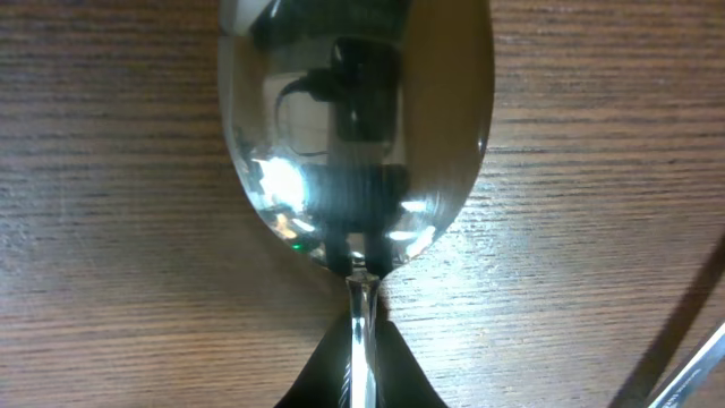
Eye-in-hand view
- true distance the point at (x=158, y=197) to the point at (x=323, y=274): 1.5 inches.
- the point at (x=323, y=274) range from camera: 3.4 inches.
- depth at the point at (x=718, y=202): 3.5 inches.
